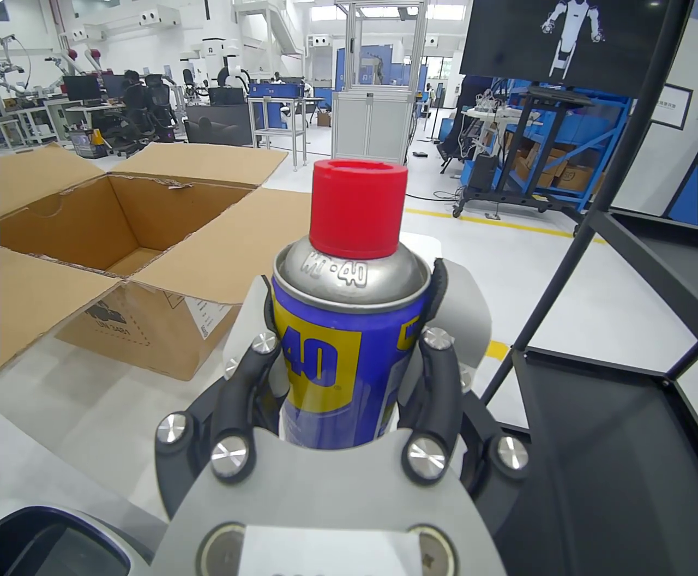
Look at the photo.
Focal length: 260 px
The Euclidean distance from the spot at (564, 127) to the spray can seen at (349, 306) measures 320 cm.
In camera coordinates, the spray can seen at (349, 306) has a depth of 8 cm.
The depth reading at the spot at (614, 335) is 122 cm.
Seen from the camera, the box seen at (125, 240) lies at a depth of 49 cm.
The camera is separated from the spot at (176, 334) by 28 cm.
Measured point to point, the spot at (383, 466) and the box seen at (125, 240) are 62 cm apart.
